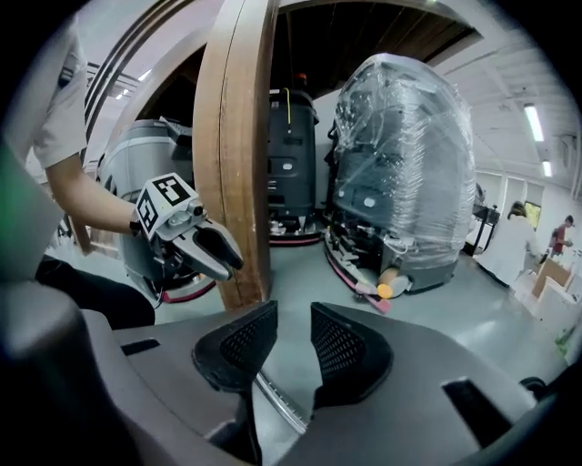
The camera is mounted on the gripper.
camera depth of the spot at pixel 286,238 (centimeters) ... 92
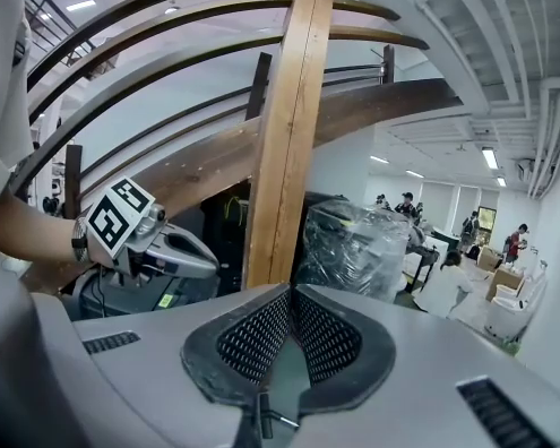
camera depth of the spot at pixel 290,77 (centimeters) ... 40
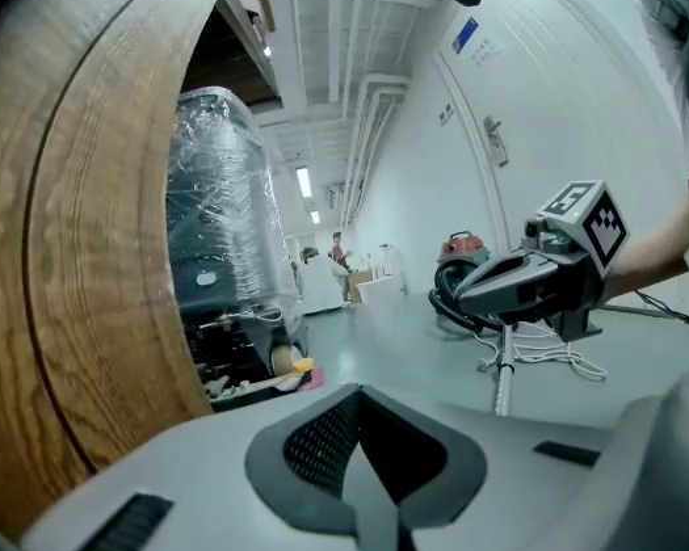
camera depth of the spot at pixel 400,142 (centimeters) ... 218
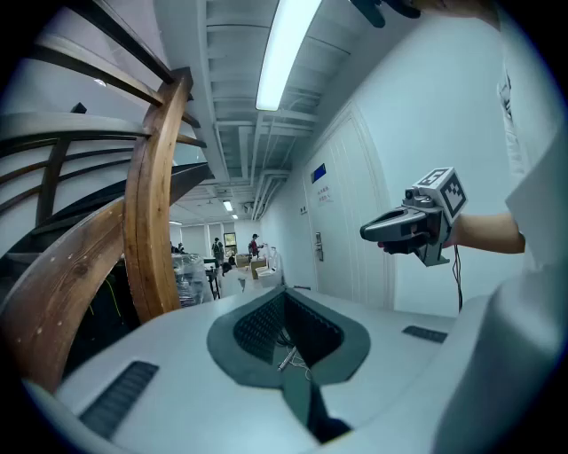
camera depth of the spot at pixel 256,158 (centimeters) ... 215
